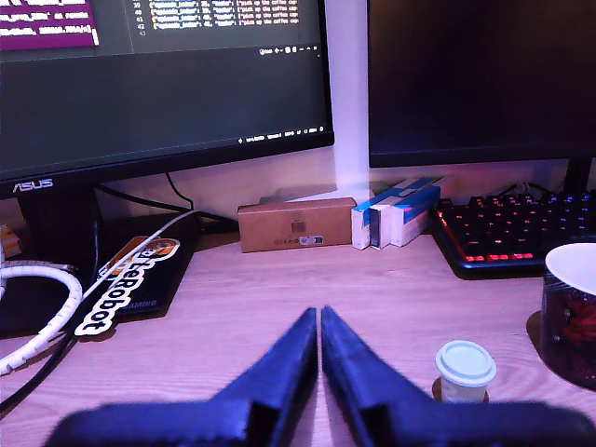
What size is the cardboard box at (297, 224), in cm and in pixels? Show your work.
Physical size ≈ 13.7 cm
Endpoints: (240, 229), (350, 220)
Size in pixels = √((350 − 240)² + (229 − 220)²) = 110 px
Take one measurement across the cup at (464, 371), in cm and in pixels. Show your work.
Physical size ≈ 3.6 cm
Endpoints: (440, 371), (495, 371)
Size in pixels = 495 − 440 = 55 px
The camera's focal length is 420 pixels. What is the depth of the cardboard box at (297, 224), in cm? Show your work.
Distance from the camera = focal length × physical size / size in pixels = 420 × 13.7 / 110 = 52.3 cm
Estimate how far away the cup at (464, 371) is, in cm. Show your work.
Distance from the camera = focal length × physical size / size in pixels = 420 × 3.6 / 55 = 27.5 cm
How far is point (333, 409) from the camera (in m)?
0.099
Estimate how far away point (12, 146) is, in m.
0.388
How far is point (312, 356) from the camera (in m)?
0.102
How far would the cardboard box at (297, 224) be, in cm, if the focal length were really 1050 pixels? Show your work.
Distance from the camera = focal length × physical size / size in pixels = 1050 × 13.7 / 110 = 130.8 cm
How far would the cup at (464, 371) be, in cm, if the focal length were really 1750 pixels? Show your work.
Distance from the camera = focal length × physical size / size in pixels = 1750 × 3.6 / 55 = 114.5 cm
